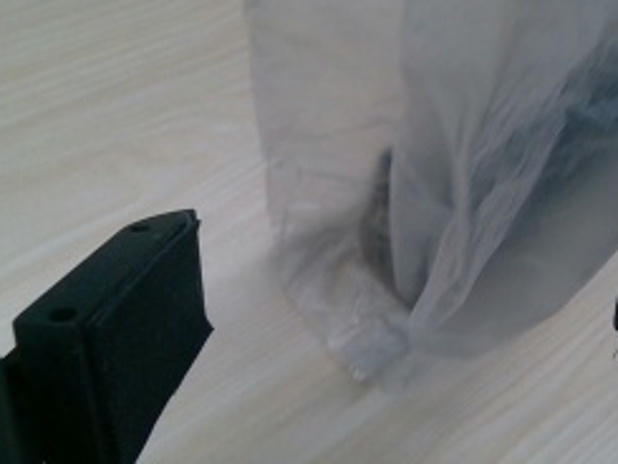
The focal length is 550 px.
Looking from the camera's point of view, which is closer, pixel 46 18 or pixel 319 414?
pixel 319 414

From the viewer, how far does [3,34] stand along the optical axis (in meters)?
0.270

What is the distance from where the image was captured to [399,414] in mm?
194

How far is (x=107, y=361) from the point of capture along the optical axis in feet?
0.246

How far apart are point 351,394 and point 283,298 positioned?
45 mm

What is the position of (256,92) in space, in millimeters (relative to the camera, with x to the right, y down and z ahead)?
(-24, -64, 258)

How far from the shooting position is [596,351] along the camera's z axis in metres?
0.208

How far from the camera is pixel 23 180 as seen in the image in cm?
23.4

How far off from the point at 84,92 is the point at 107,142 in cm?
3.0

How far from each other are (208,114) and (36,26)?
94mm

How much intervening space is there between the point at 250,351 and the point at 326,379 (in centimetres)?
3.0

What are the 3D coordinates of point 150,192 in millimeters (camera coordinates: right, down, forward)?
(-64, -16, 233)

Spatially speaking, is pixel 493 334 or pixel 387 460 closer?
pixel 387 460

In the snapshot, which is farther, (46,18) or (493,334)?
(46,18)

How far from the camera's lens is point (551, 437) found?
191 millimetres

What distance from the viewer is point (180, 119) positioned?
0.828 ft

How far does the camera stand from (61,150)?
24.2 centimetres

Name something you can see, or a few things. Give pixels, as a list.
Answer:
- bag (548, 129)
